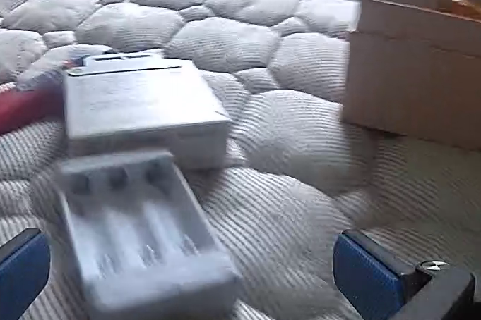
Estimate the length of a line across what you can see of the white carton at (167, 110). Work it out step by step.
Physical size ~ 7.3 cm
Opposite edges: (64, 100), (230, 117)
Size in pixels = sqrt((230 - 64)**2 + (117 - 100)**2) = 167 px
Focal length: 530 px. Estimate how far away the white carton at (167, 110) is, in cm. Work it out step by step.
Distance from the camera = focal length * physical size / size in pixels = 530 * 7.3 / 167 = 23.2 cm
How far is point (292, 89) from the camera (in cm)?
29.0
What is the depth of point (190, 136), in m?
0.217
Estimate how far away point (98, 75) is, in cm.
25.1
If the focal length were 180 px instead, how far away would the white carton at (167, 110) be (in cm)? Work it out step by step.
Distance from the camera = focal length * physical size / size in pixels = 180 * 7.3 / 167 = 7.9 cm
